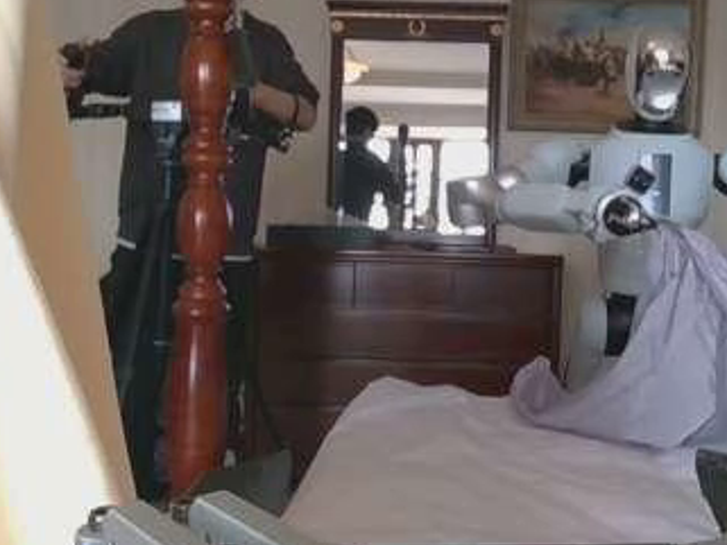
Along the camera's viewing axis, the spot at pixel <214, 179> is 141.8 centimeters out.
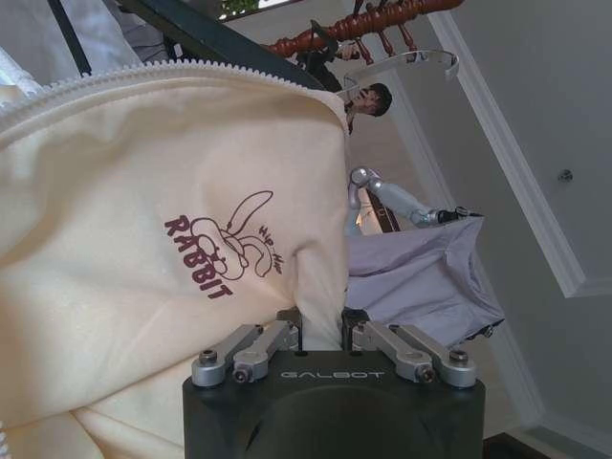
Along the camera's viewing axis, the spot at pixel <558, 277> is 251.4 centimeters out.
